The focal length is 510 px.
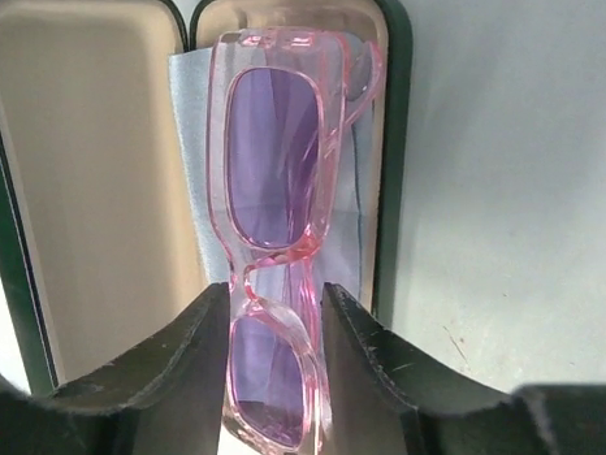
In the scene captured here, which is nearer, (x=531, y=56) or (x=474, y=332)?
(x=531, y=56)

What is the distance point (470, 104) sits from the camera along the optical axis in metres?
0.13

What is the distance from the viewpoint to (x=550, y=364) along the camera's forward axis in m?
0.14

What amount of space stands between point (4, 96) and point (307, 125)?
0.240 ft

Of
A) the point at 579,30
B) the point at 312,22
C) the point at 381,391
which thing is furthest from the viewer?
the point at 312,22

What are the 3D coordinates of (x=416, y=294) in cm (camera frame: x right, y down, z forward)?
(3.5, 2.1, 15.7)

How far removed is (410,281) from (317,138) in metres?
0.05

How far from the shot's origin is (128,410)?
0.06 metres

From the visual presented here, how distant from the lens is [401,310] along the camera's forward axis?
16.2 cm

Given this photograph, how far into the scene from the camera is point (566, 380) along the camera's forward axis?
0.14 meters

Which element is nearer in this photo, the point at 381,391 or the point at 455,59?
the point at 381,391

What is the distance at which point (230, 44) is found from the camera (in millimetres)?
141

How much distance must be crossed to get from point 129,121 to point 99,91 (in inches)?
0.58

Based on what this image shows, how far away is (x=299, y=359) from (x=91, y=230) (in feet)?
0.25

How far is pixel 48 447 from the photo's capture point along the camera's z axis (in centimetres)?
4.3

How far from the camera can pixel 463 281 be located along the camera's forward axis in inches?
5.79

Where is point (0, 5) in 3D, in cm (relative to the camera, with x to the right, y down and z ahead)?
(-6.4, -4.7, 10.5)

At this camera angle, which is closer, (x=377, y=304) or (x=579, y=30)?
(x=579, y=30)

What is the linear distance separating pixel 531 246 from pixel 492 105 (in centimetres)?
3.7

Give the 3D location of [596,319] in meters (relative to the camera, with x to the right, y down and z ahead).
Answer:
(0.074, 0.023, 0.130)

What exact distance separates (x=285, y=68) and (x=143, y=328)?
0.10 meters

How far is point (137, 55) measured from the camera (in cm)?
14.7

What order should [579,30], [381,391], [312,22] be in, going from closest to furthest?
[381,391]
[579,30]
[312,22]
